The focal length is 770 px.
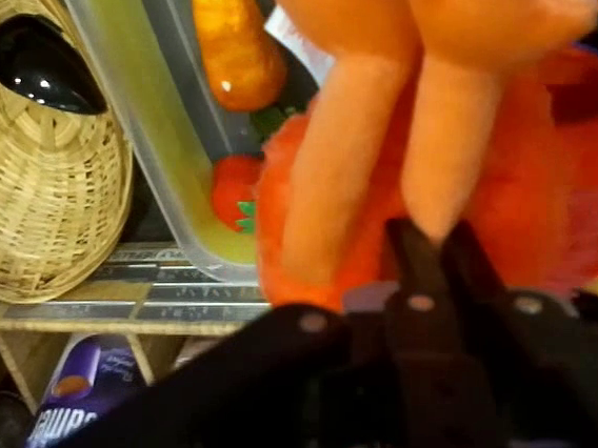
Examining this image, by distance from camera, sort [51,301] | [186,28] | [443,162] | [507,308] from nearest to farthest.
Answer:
[507,308] → [443,162] → [186,28] → [51,301]

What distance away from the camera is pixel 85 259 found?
45.5 centimetres

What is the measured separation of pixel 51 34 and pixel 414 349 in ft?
1.186

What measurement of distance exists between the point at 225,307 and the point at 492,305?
1.022 ft

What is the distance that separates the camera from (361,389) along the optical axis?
0.404 ft

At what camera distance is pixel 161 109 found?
0.407 m

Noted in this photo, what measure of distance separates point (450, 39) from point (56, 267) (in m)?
0.384

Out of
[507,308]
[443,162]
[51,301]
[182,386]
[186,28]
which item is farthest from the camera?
[51,301]

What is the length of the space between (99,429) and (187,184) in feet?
1.087

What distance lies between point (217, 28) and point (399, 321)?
0.896ft

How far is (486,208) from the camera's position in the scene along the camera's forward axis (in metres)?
0.165

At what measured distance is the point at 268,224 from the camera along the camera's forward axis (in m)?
0.175

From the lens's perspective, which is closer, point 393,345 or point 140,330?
point 393,345

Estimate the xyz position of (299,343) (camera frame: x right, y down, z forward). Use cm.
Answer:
(0.0, 1.8, 11.6)

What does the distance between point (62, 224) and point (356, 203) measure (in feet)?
1.205

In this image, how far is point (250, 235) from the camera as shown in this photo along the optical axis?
17.42 inches

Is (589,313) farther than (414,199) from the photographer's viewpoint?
Yes

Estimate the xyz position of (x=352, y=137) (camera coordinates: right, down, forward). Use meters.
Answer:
(0.011, -0.017, 0.153)

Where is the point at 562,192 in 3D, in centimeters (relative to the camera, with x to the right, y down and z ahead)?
(5.9, -0.7, 17.4)

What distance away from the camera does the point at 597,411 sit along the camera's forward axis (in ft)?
0.310

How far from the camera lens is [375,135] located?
0.154 meters

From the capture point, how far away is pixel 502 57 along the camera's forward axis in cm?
14.1

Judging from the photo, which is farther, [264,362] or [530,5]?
[530,5]
